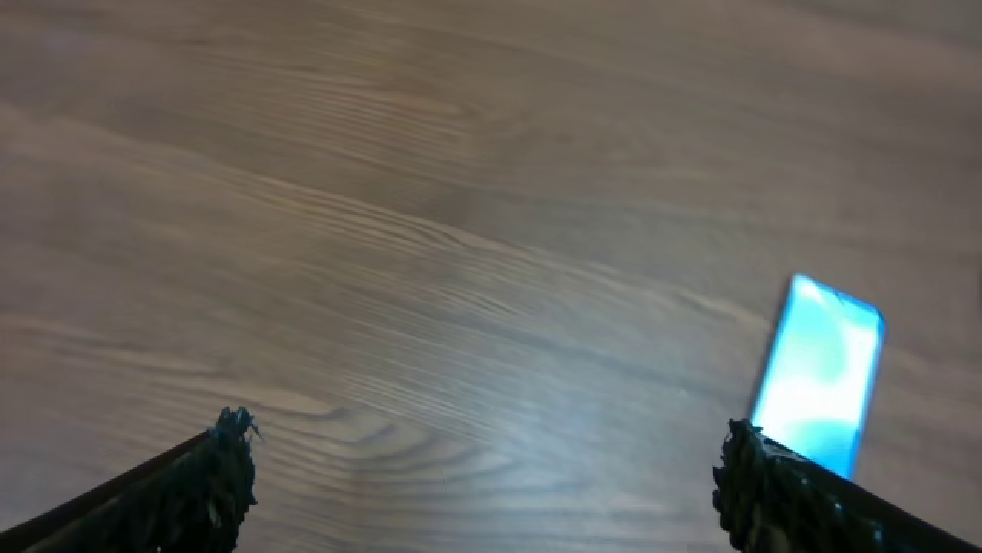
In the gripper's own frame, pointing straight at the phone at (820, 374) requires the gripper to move down.
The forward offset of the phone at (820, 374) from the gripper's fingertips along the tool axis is 23.7 cm.
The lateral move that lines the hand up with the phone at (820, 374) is 25.1 cm to the right.
